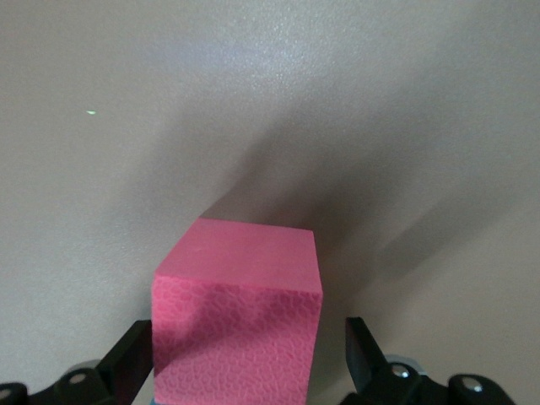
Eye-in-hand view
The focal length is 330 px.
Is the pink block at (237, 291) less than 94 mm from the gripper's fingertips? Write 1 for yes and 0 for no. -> 1
